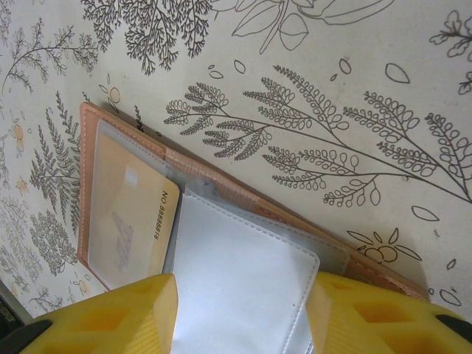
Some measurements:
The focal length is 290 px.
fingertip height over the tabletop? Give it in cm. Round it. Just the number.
2
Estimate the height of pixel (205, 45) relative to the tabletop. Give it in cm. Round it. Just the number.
0
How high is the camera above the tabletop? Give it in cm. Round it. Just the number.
9
